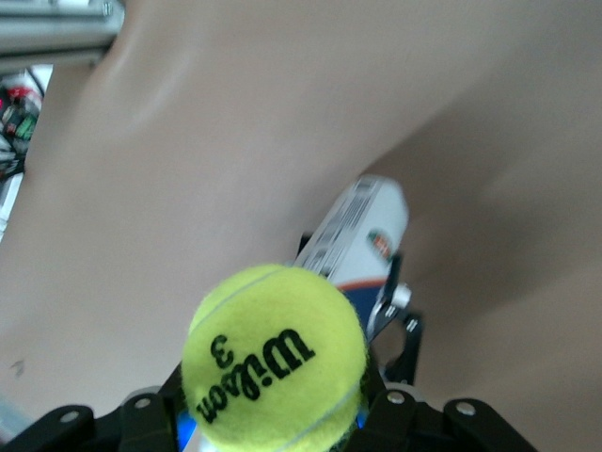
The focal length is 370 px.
> Which is farther out, the can @ (362,235) or the spot at (54,43)?
spot at (54,43)
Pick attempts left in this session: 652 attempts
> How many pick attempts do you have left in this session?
652 attempts
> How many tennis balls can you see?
There is one tennis ball in view.
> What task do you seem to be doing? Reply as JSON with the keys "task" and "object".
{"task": "grasping or handling a ball", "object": "yellow-green tennis ball"}
> Please identify which of the spot at (448,260) and the spot at (69,224) is nearest the camera.
spot at (448,260)
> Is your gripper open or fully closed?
It is at least partly open, with its fingers apart on either side of the ball.
